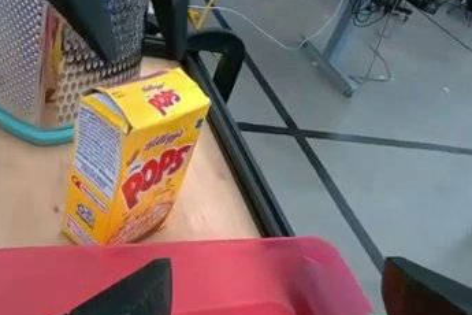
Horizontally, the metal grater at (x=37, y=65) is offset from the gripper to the left.
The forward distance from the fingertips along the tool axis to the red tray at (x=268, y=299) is 194 mm.
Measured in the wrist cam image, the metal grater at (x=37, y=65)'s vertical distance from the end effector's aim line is 34 mm up.
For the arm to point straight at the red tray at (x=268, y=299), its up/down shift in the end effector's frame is 134 mm down.
